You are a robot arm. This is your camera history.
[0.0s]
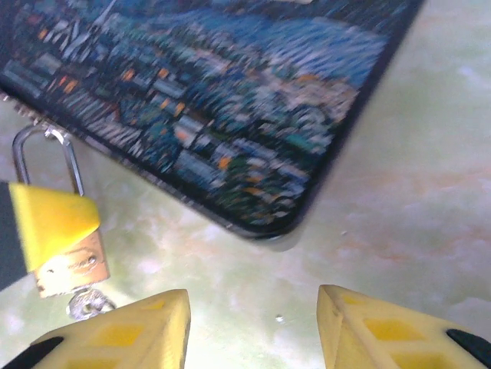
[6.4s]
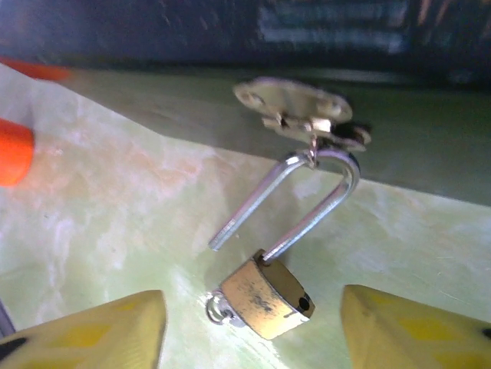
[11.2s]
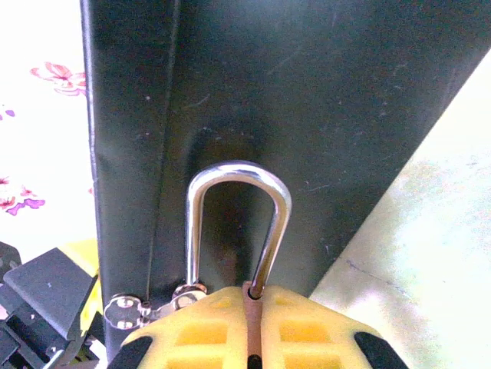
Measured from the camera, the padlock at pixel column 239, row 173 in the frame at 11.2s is sixty-seven millimetres away.
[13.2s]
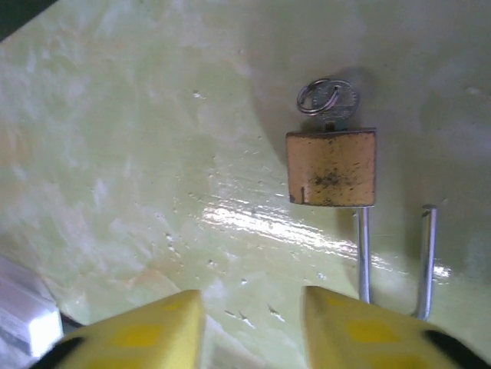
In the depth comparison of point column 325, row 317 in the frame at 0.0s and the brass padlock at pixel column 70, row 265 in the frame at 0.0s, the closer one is point column 325, row 317 in the frame at 0.0s.
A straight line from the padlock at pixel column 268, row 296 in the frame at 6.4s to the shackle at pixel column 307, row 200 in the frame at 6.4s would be forty-four millimetres long.
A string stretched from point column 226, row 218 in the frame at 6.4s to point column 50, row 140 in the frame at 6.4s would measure one hundred seventy-four millimetres.
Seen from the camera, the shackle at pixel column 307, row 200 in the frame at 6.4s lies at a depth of one hundred thirty-one millimetres.
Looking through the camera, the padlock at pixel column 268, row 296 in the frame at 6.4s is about one hundred eight millimetres away.
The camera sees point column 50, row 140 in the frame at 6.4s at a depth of two hundred thirty-two millimetres.
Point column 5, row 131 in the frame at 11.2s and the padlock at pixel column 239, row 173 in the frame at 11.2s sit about eight hundred sixty-four millimetres from each other.
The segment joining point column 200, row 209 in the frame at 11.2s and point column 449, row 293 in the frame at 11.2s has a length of sixty-seven millimetres.
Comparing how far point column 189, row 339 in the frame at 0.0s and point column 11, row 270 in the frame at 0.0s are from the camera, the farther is point column 189, row 339 in the frame at 0.0s.
